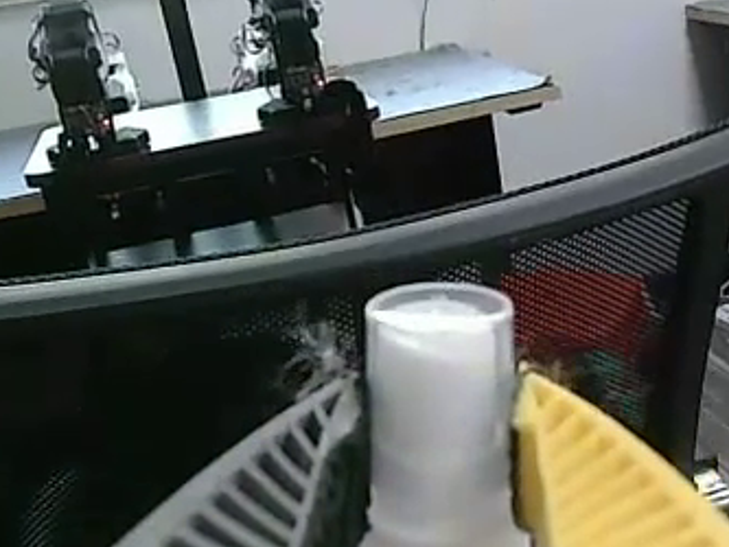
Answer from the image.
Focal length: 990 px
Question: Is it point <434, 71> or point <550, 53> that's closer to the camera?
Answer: Point <434, 71>.

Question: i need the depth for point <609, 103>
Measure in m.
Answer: 2.42 metres.

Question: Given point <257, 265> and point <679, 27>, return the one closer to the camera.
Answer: Point <257, 265>.

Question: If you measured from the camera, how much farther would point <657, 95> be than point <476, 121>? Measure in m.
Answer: 0.81 metres.

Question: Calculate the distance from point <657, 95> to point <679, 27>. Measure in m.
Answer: 0.18 metres.

